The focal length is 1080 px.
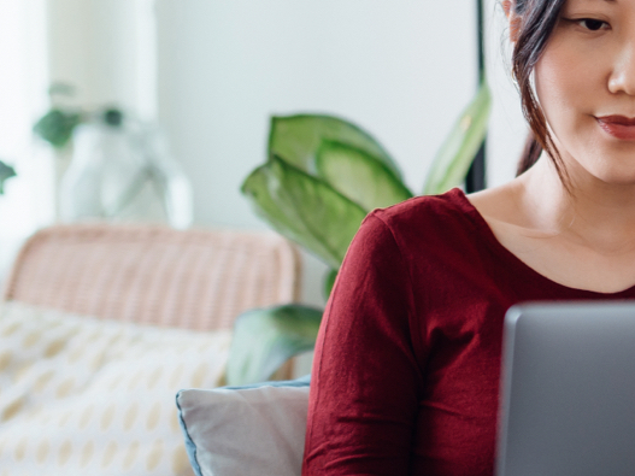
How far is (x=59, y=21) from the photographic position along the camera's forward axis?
8.78ft

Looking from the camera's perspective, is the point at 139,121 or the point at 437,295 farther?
the point at 139,121

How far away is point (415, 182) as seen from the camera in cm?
211

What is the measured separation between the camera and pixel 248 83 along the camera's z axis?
2.58 m

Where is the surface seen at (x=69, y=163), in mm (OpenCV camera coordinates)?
(-566, -175, 2667)

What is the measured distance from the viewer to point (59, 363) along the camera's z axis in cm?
189

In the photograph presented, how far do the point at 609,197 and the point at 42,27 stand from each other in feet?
6.06

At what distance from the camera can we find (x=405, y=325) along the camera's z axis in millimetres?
1015

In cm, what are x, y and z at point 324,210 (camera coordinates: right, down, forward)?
(1, -4, 149)

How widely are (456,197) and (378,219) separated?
90 mm

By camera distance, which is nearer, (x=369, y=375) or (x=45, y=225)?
(x=369, y=375)

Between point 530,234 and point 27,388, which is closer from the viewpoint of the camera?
point 530,234

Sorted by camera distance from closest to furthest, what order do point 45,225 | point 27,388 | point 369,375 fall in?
1. point 369,375
2. point 27,388
3. point 45,225

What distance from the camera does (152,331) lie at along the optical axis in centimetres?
191

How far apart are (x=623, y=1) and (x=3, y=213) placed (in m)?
1.92

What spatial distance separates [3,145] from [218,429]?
1.72m

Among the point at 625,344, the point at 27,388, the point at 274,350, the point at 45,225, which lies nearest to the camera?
the point at 625,344

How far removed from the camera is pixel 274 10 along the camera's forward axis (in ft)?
8.17

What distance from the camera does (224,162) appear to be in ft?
8.73

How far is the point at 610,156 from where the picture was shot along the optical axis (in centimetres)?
97

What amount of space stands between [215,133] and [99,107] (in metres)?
0.28

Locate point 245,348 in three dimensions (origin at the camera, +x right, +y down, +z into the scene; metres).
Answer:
(-0.10, 0.15, 1.54)

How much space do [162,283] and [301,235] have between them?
2.39ft
